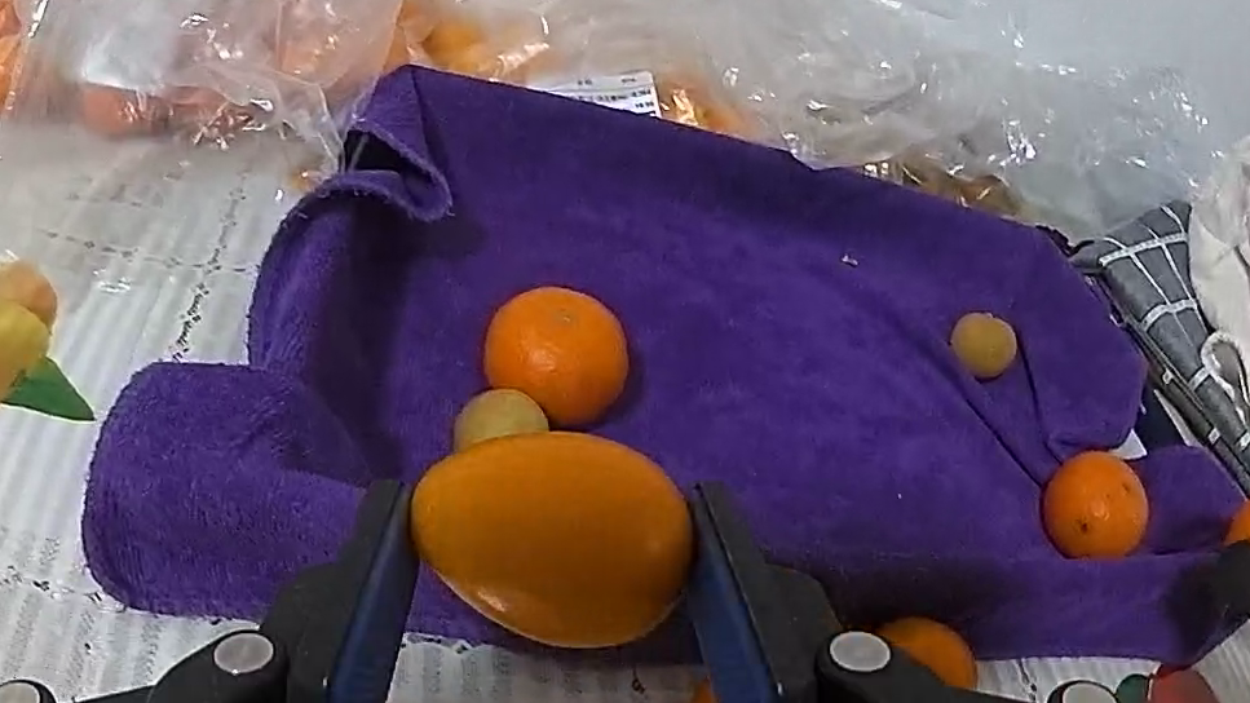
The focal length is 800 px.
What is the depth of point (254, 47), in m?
0.276
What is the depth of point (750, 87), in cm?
34.5
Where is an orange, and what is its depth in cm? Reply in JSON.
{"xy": [557, 344], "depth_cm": 20.8}
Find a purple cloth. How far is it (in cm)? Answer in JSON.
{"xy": [787, 304], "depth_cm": 29.7}
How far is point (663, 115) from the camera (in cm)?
33.4
